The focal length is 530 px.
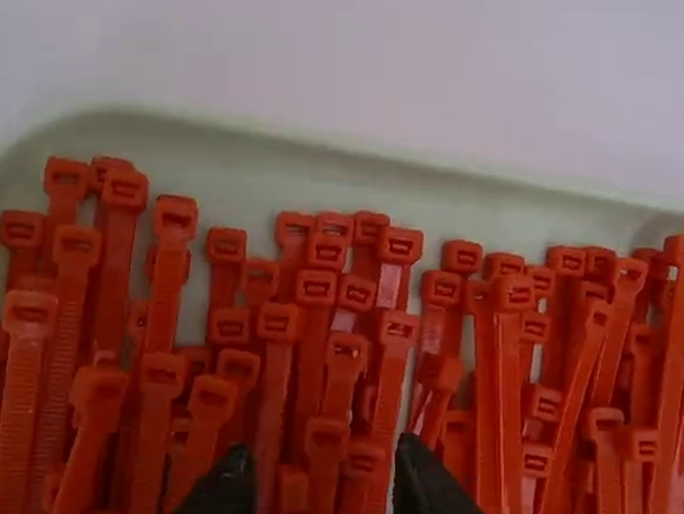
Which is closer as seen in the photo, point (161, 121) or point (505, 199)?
point (161, 121)

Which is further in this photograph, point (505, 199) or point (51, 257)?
point (505, 199)

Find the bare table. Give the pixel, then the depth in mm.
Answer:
[421,43], 150 mm

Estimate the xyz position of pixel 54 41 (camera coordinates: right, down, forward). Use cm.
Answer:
(-7.0, -5.3, 12.7)

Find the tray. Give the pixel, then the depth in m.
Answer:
(219, 163), 0.128 m

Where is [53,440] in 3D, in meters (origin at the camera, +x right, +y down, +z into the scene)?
(-0.059, 0.038, 0.104)

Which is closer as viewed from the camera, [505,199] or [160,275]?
[160,275]

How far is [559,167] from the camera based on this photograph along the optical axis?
0.506 feet

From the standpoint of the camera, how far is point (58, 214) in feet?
0.378

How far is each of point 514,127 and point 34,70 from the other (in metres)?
0.127

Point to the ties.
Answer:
(327,324)

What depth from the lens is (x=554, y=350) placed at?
14.1cm

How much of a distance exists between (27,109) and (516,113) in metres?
0.129

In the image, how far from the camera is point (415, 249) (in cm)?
13.0

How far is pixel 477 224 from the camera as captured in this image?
0.468 feet

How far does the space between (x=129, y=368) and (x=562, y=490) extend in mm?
111

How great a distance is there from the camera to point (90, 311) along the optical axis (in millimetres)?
113

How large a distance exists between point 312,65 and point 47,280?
0.085 m

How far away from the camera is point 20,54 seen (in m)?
0.124

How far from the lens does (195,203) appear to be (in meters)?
0.122
